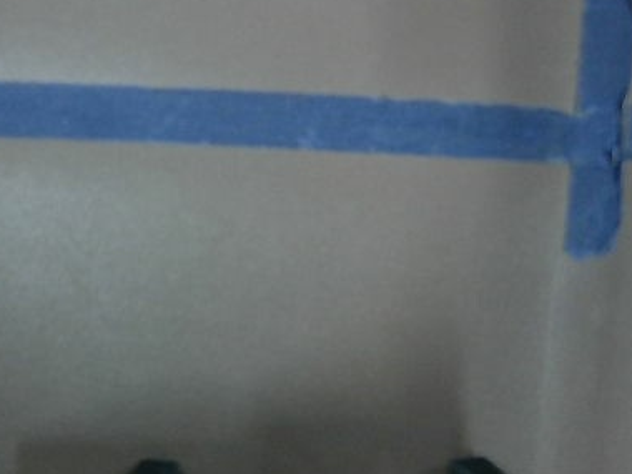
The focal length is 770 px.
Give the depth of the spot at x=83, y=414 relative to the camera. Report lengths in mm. About 142 millimetres from the camera.
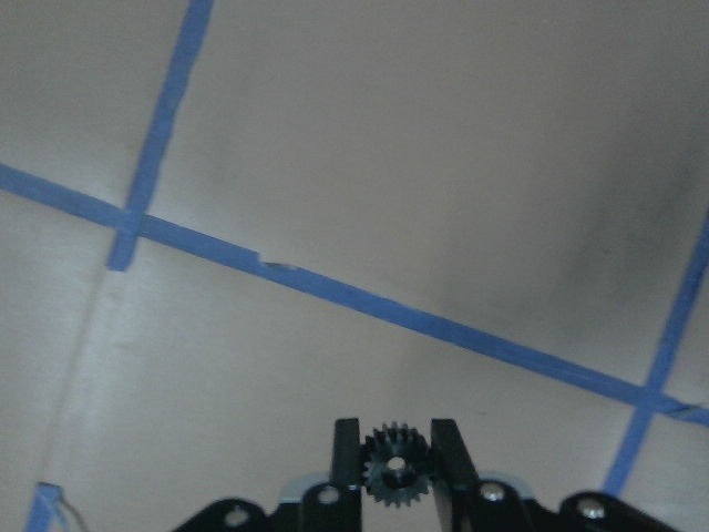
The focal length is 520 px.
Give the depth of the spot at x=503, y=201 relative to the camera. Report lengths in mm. About 228 millimetres from the camera.
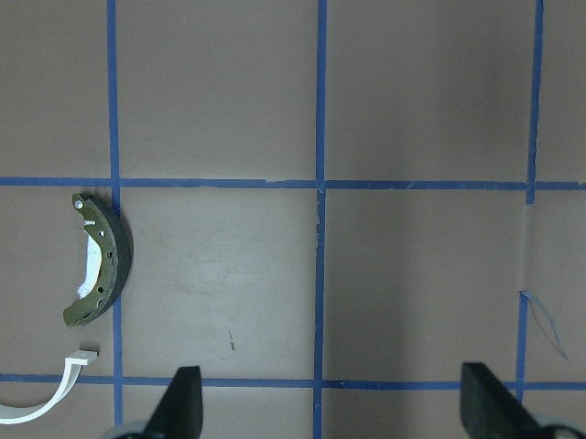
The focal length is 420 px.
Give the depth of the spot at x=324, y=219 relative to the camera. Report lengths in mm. About 494 millimetres from the camera.
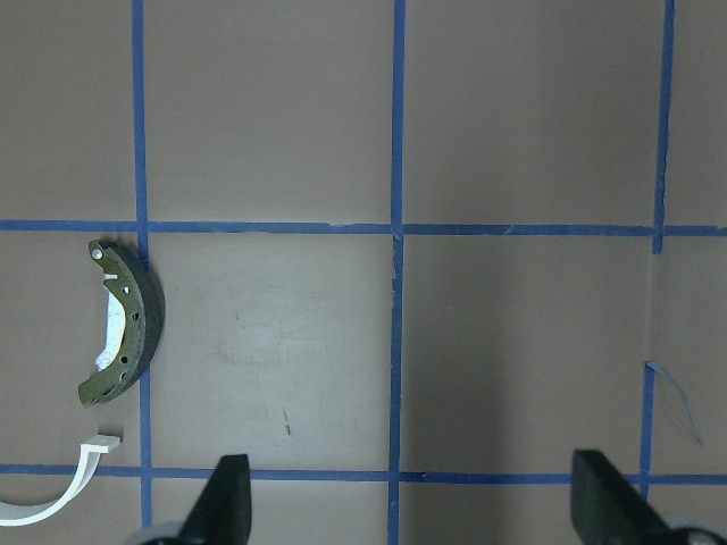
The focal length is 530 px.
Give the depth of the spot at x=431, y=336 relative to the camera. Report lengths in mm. About 498 millimetres from the camera.
